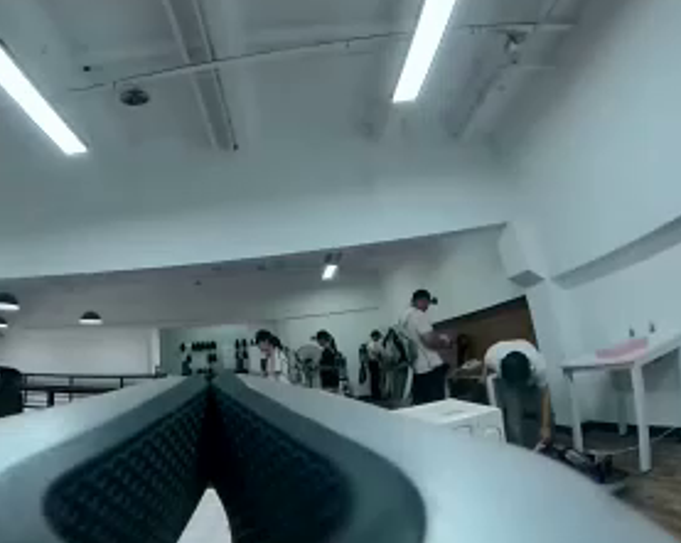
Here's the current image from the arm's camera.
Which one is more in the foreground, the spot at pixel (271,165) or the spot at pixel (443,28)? the spot at pixel (443,28)
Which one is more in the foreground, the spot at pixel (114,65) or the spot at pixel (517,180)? the spot at pixel (114,65)
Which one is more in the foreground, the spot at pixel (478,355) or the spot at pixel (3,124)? the spot at pixel (3,124)
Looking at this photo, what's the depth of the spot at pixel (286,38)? 2.57 m
